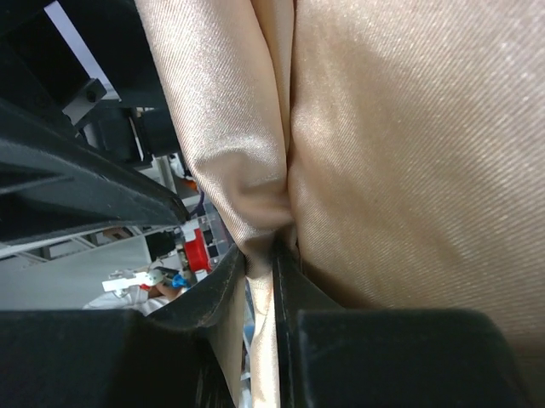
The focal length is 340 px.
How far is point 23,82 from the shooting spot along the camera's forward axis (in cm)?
13.4

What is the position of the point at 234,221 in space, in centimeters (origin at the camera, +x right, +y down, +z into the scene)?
(-1.3, 0.5, 10.8)

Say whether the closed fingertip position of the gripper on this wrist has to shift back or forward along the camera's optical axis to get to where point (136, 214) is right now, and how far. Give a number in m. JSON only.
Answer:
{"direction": "back", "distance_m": 0.040}

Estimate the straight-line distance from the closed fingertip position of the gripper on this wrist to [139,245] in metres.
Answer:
2.605

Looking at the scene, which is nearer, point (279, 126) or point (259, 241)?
point (279, 126)

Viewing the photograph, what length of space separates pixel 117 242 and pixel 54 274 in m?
0.545

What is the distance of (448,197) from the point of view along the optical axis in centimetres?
5.4

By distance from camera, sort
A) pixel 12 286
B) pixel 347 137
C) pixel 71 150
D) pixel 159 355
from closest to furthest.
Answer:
pixel 159 355, pixel 347 137, pixel 71 150, pixel 12 286

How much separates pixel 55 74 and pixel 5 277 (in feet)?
9.856

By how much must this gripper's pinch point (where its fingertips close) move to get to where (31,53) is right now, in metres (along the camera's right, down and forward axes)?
(-0.104, -0.089, 0.001)

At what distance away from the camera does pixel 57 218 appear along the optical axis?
0.402 feet

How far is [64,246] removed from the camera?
250.0 centimetres

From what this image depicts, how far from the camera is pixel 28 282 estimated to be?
243.7 centimetres

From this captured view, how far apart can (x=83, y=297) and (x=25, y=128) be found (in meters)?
2.783

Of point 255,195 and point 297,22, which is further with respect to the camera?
point 255,195

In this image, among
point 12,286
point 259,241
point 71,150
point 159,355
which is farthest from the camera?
point 12,286

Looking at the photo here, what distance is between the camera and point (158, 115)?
1.386 feet

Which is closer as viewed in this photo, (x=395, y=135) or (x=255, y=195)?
(x=395, y=135)

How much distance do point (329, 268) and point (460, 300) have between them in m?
0.046

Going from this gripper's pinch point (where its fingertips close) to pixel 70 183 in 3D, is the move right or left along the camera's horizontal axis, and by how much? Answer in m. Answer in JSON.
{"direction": "left", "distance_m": 0.058}

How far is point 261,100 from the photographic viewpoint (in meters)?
0.089

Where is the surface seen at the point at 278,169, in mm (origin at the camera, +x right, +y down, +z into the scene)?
(1, -11, 100)

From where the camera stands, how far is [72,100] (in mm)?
163

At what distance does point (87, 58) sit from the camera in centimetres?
16.5

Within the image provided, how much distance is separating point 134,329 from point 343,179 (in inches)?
2.31

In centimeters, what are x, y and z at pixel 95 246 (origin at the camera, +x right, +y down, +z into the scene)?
(-128.0, 29.4, 237.4)
